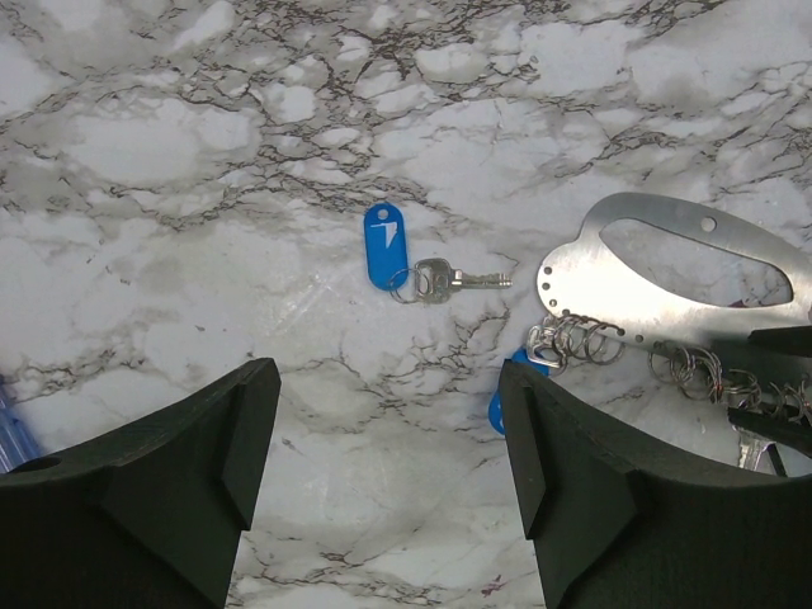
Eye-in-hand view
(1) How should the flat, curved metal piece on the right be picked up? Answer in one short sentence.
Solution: Grip it by the curved bar beside its large opening, keeping clear of the metal rings.
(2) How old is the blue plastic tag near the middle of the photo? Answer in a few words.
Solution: Can't tell from the photo
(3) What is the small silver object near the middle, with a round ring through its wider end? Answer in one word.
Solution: Key
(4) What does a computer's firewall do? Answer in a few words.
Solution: Blocks unwanted network traffic
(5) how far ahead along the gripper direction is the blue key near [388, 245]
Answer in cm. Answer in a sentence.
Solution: The forward offset of the blue key near [388, 245] from the gripper's fingertips along the gripper's axis is 12.1 centimetres.
